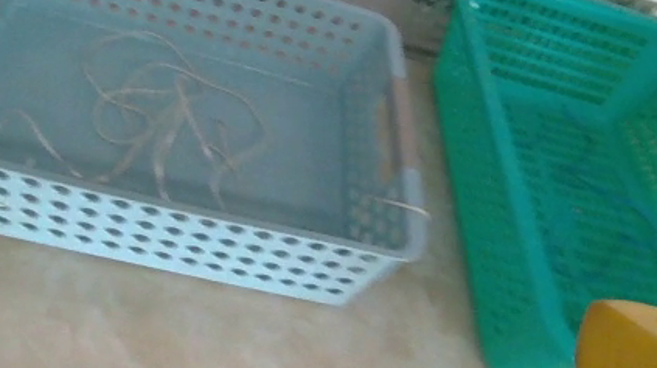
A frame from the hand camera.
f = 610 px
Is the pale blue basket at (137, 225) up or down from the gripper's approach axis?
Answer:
The gripper should go down.
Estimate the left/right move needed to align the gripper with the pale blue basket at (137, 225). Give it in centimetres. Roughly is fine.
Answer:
7 cm to the left, more or less.
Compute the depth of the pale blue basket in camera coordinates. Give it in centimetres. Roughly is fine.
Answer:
The pale blue basket sits about 32 cm away.
